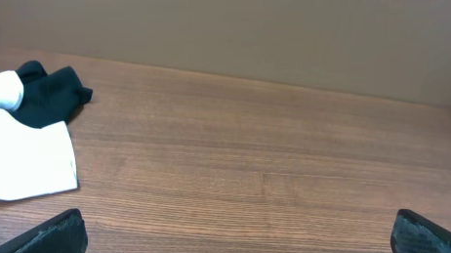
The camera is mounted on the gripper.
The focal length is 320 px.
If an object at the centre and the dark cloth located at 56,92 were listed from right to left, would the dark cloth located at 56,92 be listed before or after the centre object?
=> after
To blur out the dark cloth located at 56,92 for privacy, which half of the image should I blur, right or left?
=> left
